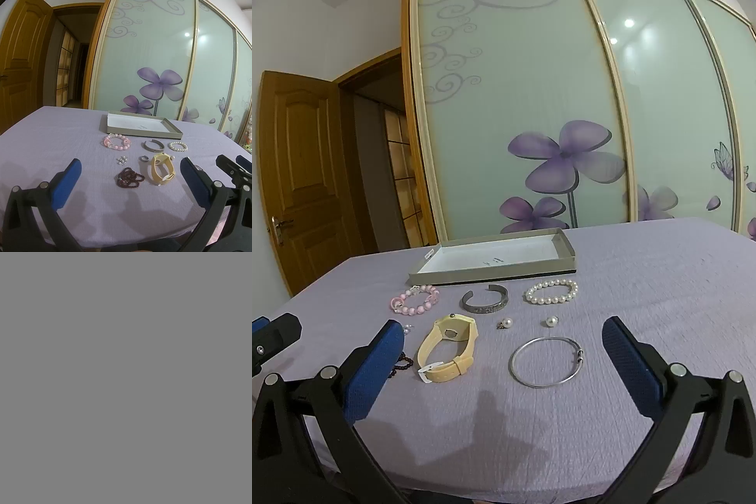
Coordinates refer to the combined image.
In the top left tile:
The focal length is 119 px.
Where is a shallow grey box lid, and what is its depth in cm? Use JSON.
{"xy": [142, 134], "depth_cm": 41.0}
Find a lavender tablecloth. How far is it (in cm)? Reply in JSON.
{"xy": [35, 147], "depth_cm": 23.2}
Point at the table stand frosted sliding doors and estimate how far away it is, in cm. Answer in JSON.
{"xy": [161, 58], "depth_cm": 84.6}
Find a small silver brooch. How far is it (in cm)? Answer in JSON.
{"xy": [122, 160], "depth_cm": 27.6}
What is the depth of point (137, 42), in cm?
76.7
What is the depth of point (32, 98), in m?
1.183
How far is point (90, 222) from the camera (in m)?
0.122
